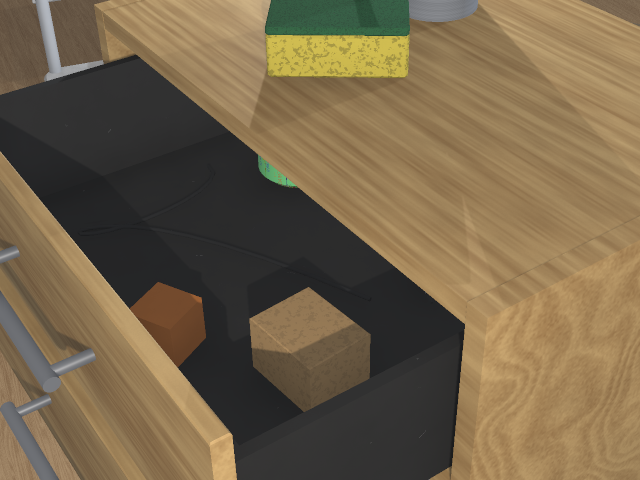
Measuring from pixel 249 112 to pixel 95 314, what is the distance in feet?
0.61

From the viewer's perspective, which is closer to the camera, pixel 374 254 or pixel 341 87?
pixel 341 87

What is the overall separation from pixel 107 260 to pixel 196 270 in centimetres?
7.1

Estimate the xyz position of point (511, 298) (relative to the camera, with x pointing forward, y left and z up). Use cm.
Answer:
(50.5, -9.8, -3.0)

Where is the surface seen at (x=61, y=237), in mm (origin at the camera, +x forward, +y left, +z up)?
(584, 152, 1)

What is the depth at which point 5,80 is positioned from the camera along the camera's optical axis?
10.698 feet

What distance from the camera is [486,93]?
0.68 m

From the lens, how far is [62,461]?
6.438 feet

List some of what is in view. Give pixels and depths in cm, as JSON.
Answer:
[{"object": "cube", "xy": [172, 320], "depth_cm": 65.0}]

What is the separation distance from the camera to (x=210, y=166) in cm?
86.1

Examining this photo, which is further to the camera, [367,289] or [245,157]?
[245,157]

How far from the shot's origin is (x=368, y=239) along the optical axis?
1.861 feet

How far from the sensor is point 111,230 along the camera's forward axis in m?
0.79

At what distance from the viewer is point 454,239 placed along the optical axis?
0.55 meters

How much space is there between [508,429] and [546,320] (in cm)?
7.5

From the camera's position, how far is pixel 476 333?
19.96 inches

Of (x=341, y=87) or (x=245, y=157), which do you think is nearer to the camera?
(x=341, y=87)

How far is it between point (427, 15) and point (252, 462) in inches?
16.52
